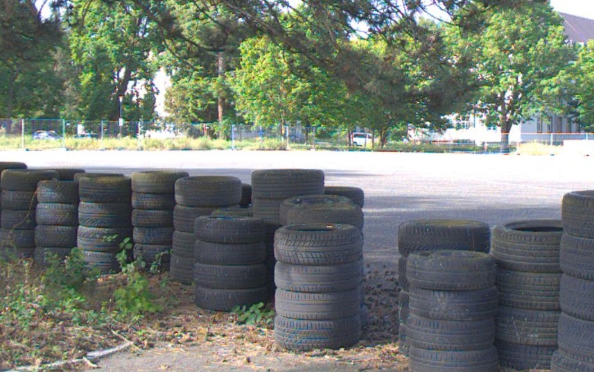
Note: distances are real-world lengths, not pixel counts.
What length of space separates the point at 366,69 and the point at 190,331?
9.61 feet

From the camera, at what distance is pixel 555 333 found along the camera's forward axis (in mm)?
7037

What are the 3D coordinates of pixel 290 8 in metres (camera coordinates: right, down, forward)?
(-0.06, -1.52, 10.05)

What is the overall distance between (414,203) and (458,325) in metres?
16.6

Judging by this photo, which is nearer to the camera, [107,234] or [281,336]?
[281,336]

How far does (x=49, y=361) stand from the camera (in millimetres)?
7359

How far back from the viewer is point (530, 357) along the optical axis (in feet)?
23.4

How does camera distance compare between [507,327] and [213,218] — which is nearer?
[507,327]

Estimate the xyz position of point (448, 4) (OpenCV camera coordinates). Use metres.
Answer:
(1.29, -1.47, 9.38)

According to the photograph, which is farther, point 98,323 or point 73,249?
point 73,249

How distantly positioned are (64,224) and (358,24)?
3738 mm

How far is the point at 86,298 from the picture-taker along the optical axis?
888 centimetres

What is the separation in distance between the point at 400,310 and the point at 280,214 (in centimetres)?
136

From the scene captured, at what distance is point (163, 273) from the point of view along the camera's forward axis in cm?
1146

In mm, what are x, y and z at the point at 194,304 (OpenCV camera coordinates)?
(-857, 944, 9628)

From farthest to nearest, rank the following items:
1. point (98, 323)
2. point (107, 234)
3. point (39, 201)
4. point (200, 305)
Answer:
point (39, 201)
point (107, 234)
point (200, 305)
point (98, 323)

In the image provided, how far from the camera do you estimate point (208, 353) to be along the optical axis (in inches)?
317

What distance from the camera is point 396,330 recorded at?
854 cm

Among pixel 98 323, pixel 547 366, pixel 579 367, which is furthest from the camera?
pixel 98 323

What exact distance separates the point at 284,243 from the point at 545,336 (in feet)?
6.49

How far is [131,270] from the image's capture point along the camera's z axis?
11.5 metres

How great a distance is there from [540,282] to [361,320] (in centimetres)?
157

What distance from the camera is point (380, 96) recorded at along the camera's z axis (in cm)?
1007
